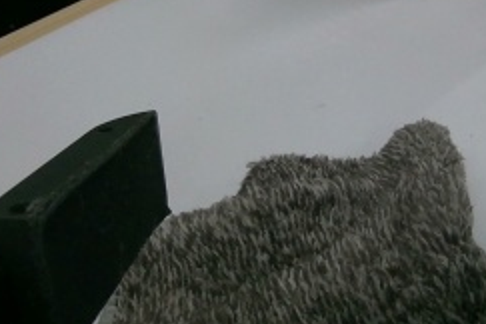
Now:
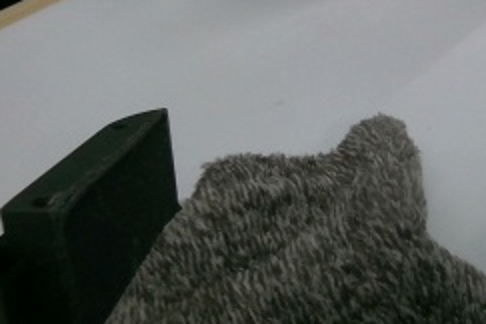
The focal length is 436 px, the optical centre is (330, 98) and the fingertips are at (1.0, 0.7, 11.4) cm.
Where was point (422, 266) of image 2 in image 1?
[468, 272]
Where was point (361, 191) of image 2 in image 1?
[406, 194]
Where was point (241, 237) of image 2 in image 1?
[285, 235]
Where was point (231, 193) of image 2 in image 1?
[276, 191]
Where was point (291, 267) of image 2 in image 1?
[336, 266]
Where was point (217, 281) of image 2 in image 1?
[262, 277]
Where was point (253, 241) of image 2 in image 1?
[297, 239]
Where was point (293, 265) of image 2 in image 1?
[338, 264]
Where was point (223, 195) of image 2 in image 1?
[268, 193]
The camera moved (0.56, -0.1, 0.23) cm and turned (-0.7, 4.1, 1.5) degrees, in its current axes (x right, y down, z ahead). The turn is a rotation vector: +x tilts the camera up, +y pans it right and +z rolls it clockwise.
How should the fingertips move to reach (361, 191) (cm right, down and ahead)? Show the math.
Same point in image 1: (406, 194)
Lens distortion: small
Corrected for the turn = (406, 194) rotated by (0.7, -4.1, -1.5) degrees = (376, 186)
Disparity in x = 376 - 361 = 15 px
Pixels from centre = 376 - 330 = 46 px
Depth = (focal length · move right - pixels from centre · move ahead) / disparity = (436 · 0.56 - 46 · 0.23) / 15 = (244.16 - 10.58) / 15 = 233.58 / 15 = 15.6 cm
Right of the camera = (x - centre x) · depth / focal length = (361 - 330) · 15.6 / 436 = 1.1 cm
Down from the camera = (y - centre y) · depth / focal length = (191 - 98) · 15.6 / 436 = 3.3 cm
From the fingertips = (right, down, depth) - fingertips = (1.1, 3.3, 15.6) - (1.0, 0.7, 11.4) = (0.1, 2.6, 4.2) cm
Between the fingers? no
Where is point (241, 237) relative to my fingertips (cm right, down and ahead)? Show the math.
Same point in image 1: (285, 235)
Lens distortion: small
Corrected for the turn = (285, 235) rotated by (0.7, -4.1, -1.5) degrees = (257, 232)
Disparity in x = 257 - 241 = 16 px
Pixels from centre = 257 - 330 = -73 px
Depth = (focal length · move right - pixels from centre · move ahead) / disparity = (436 · 0.56 - (-73) · 0.23) / 16 = (244.16 - (-16.79)) / 16 = 260.95 / 16 = 16.3 cm
Right of the camera = (x - centre x) · depth / focal length = (241 - 330) · 16.3 / 436 = -3.3 cm
Down from the camera = (y - centre y) · depth / focal length = (237 - 98) · 16.3 / 436 = 5.2 cm
From the fingertips = (right, down, depth) - fingertips = (-3.3, 5.2, 16.3) - (1.0, 0.7, 11.4) = (-4.3, 4.5, 4.9) cm
Between the fingers? no
